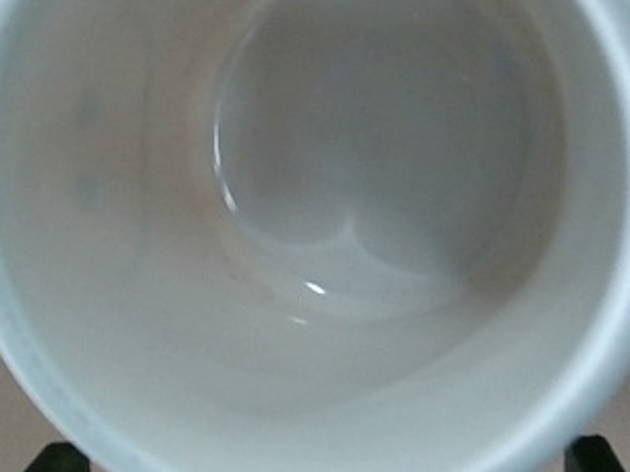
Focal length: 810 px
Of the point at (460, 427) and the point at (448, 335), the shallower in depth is the point at (460, 427).
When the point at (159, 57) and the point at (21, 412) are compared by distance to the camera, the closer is the point at (159, 57).
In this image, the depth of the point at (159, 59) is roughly 172 mm.
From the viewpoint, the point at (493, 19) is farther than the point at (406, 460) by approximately 62 mm.
